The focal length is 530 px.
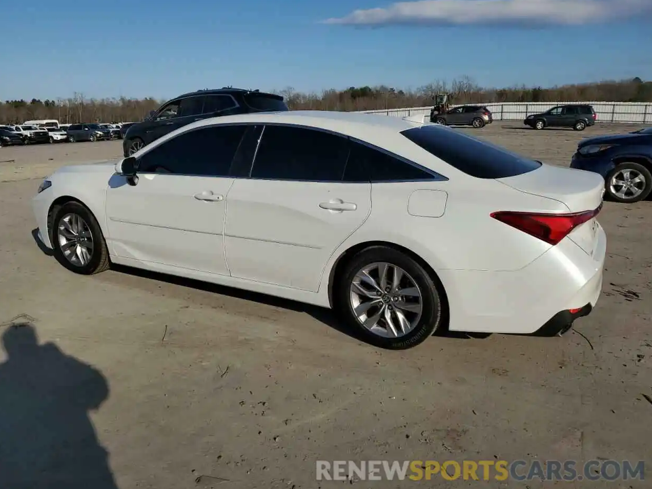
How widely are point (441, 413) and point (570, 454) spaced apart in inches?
26.8

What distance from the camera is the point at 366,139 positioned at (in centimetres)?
381

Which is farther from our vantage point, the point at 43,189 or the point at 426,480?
the point at 43,189

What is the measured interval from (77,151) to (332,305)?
24838 millimetres

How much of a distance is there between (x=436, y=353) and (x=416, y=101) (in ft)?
257

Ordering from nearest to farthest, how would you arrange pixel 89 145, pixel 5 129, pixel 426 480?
pixel 426 480, pixel 89 145, pixel 5 129

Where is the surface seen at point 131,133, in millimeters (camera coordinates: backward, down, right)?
(-13986, -2944, -5157)

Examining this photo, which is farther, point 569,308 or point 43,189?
point 43,189

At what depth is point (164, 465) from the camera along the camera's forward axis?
102 inches

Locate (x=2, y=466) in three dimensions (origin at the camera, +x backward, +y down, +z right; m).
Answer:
(-2.58, 1.09, -1.59)

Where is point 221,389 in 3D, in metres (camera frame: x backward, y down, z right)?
(-3.27, 0.90, -0.65)

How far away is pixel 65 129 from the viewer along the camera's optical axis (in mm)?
47467

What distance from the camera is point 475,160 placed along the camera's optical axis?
3721mm

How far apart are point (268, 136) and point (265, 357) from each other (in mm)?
1743

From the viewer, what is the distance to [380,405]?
3.09 meters

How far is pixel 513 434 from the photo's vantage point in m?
2.82

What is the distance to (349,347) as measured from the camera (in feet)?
12.5

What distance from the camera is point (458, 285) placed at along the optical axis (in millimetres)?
3378

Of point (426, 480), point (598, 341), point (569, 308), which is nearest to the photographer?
point (426, 480)

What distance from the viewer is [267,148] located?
13.7ft

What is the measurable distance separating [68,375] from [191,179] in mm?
1826

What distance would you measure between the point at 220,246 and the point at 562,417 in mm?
2716

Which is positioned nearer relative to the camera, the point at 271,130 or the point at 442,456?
the point at 442,456
